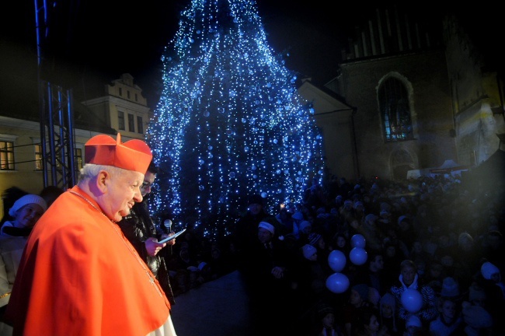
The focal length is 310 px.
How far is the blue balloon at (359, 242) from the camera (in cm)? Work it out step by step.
Edges: (350, 241), (365, 241)
True size ≈ 29.1 cm
Apparent size = 365 - 350 = 15 px
Distance = focal length · true size / apparent size = 310 · 29.1 / 15 = 601.4 cm
